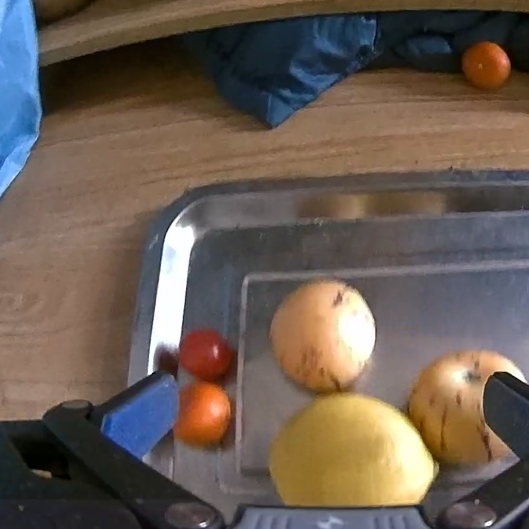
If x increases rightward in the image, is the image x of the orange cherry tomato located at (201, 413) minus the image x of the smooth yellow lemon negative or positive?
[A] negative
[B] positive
A
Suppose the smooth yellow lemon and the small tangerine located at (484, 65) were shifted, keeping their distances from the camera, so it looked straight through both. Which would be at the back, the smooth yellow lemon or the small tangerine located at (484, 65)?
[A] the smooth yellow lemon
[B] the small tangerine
B
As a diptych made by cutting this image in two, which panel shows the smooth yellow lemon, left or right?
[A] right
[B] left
A
